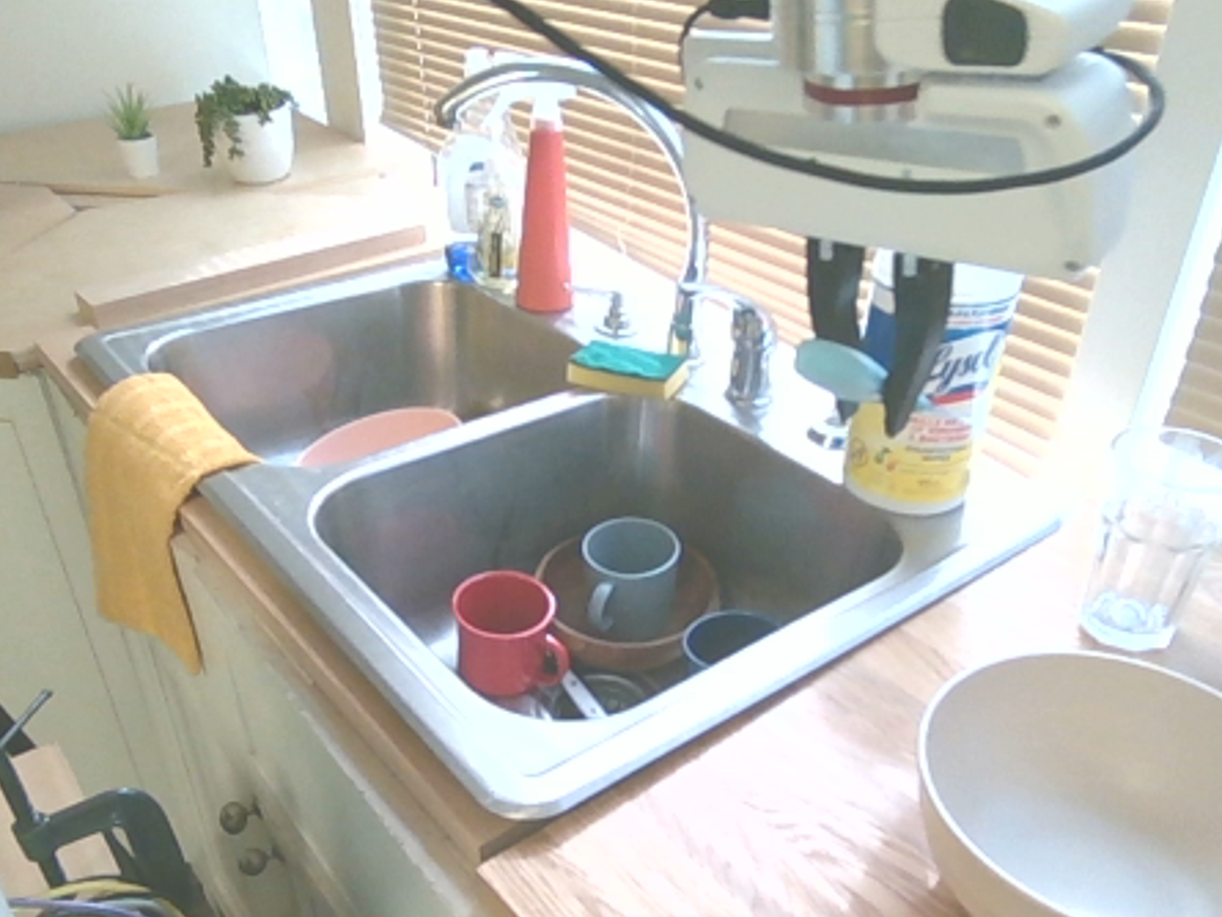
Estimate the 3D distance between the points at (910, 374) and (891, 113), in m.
0.117
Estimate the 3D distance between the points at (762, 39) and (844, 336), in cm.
13.4
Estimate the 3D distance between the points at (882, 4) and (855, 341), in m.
0.161
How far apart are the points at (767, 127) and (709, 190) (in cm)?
4.6
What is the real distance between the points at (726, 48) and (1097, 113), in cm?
16.2
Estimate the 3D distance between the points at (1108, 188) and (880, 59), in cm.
9.4
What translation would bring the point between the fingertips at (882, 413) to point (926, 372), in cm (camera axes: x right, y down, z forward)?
1.2, -1.5, -2.9
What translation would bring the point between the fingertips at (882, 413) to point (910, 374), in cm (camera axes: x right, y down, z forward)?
0.2, -1.2, -3.8
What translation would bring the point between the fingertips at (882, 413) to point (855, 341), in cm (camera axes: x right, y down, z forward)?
-1.9, -3.0, -2.3
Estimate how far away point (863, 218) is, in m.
0.457
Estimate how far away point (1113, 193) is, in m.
0.390
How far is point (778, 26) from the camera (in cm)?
41.5
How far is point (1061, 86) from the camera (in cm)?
36.7
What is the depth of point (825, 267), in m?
0.495
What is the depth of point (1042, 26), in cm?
35.4
